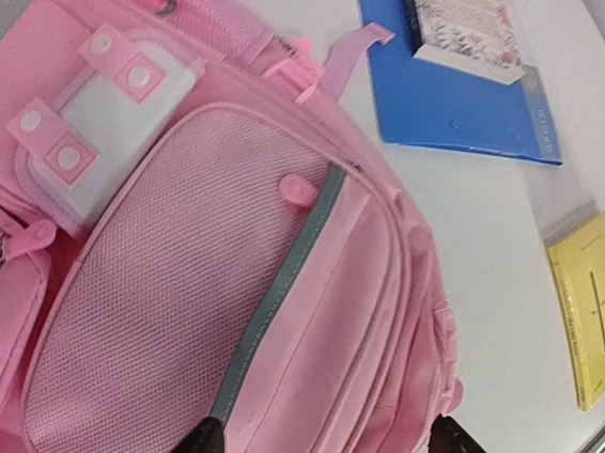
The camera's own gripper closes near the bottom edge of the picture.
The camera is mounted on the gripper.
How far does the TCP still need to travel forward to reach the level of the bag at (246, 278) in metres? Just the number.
0.084

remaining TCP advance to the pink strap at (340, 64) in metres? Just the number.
0.271

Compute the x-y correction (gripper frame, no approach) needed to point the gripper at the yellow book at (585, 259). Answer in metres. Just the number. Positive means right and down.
(+0.294, +0.076)

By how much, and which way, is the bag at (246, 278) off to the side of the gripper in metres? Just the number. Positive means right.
-0.041

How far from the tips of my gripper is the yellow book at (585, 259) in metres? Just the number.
0.397

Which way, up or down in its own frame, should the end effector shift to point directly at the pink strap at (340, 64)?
up

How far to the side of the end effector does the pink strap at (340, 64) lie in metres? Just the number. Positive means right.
+0.005

